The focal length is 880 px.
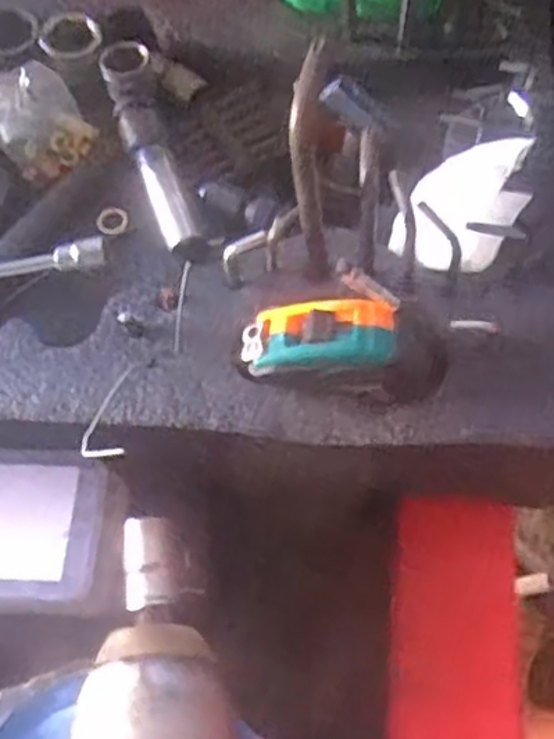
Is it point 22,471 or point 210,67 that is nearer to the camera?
point 22,471

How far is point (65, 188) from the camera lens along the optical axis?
45.1 cm

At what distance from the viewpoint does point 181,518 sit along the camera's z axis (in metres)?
0.421

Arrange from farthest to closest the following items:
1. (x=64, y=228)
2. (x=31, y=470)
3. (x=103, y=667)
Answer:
(x=64, y=228), (x=31, y=470), (x=103, y=667)

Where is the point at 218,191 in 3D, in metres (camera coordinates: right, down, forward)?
(-0.029, -0.090, 0.443)

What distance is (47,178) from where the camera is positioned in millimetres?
460

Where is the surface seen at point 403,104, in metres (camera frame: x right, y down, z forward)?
(0.066, -0.138, 0.449)

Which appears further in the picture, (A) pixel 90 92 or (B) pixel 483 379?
(A) pixel 90 92

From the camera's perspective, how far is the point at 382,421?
36.7 centimetres

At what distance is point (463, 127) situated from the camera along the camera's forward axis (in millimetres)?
427

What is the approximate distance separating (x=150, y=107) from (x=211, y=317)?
0.136m

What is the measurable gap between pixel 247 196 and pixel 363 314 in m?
0.115

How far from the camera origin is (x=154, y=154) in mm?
443

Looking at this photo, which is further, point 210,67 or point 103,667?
point 210,67

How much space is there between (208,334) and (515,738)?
0.734 feet

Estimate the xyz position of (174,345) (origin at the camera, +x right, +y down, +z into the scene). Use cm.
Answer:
(-4.4, -1.1, 38.4)

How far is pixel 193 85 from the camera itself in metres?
0.471

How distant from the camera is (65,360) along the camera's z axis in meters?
0.386

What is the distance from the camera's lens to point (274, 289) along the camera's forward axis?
1.298 feet

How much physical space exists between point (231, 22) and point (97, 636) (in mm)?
323

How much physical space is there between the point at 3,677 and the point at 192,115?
0.291 meters

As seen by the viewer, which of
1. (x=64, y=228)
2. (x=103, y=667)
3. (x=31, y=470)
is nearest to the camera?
(x=103, y=667)

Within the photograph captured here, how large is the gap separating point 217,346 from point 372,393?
7.0 centimetres
